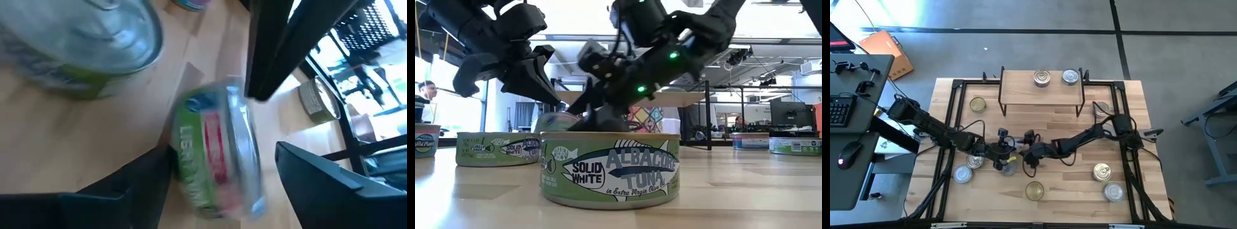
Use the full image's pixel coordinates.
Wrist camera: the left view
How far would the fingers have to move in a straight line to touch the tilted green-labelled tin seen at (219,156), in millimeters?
17 mm.
